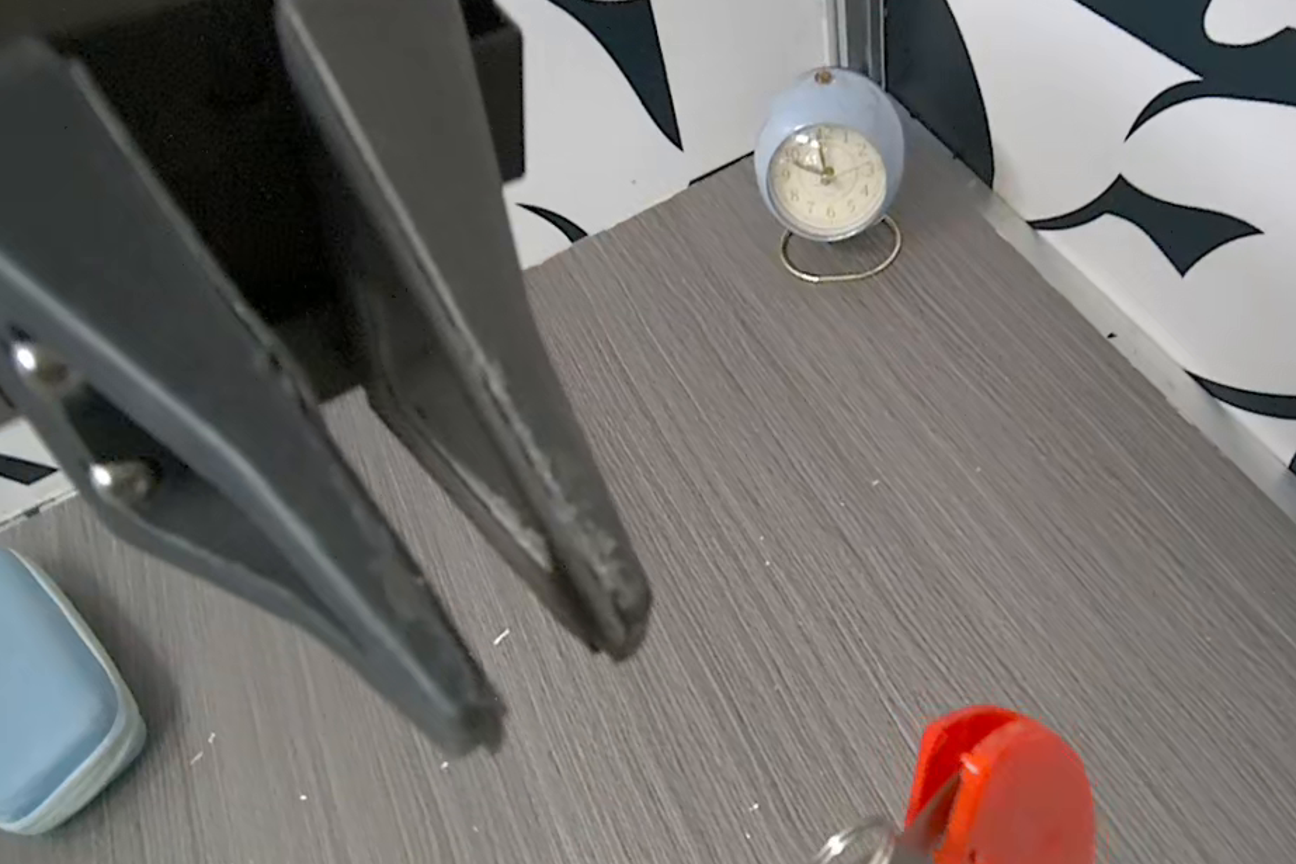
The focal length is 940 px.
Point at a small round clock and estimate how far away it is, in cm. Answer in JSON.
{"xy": [834, 132], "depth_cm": 52.9}
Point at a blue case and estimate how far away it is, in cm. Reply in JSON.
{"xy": [10, 683], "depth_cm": 49.4}
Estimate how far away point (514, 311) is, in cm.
11.0
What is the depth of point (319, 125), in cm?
11.6
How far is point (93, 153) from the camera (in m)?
0.097
